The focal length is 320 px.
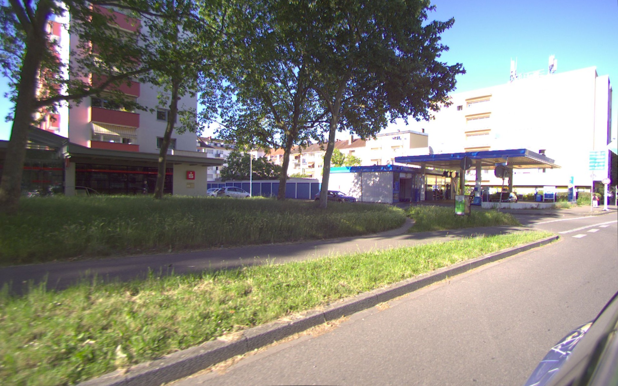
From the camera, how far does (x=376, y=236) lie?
9.13m

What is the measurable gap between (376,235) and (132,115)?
1073 inches

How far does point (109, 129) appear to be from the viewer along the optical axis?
90.8ft

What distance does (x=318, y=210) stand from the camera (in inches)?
501

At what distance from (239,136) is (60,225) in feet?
56.8

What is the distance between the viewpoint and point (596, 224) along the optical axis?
15532mm

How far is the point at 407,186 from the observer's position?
39691mm

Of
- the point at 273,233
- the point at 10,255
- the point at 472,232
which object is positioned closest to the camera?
the point at 10,255

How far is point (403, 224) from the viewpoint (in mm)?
12966

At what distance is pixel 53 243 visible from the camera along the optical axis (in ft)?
19.9

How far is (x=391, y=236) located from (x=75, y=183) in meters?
26.9

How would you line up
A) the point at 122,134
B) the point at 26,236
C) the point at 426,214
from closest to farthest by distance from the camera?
the point at 26,236 < the point at 426,214 < the point at 122,134

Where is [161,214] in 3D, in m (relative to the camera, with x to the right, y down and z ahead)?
(-4.07, 0.68, 9.08)

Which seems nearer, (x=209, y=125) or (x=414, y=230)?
(x=414, y=230)

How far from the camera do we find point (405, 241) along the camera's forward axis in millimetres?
8471

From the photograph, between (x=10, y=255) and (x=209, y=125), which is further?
(x=209, y=125)

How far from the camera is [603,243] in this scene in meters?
9.70

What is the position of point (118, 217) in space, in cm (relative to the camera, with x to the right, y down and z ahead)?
(-492, 72, 844)

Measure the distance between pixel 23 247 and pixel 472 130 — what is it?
220 ft

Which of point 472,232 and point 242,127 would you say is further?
point 242,127

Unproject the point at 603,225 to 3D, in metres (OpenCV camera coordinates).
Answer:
(13.94, 1.64, 14.90)

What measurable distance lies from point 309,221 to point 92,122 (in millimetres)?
25962

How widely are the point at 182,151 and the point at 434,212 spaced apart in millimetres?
24971
